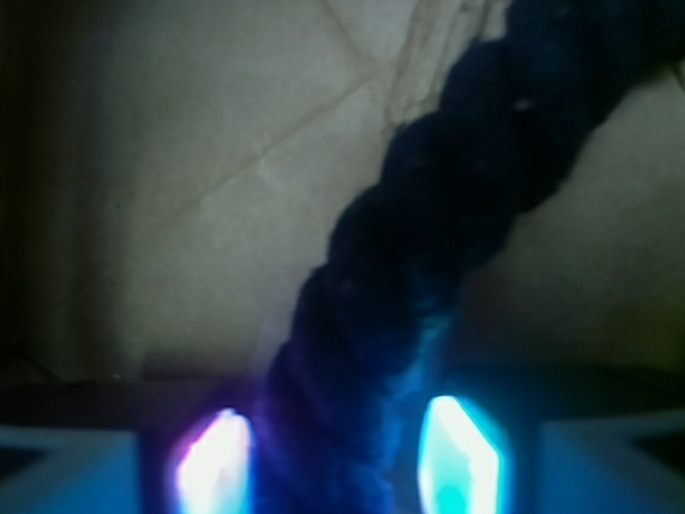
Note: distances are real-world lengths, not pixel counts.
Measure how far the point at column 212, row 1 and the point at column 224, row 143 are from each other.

23mm.

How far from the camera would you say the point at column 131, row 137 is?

71mm.

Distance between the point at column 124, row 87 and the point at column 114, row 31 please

10mm.

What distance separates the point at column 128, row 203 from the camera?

74mm.

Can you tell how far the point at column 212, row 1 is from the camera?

62mm.

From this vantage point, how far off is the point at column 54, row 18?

68mm.

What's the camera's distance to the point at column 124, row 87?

69mm.

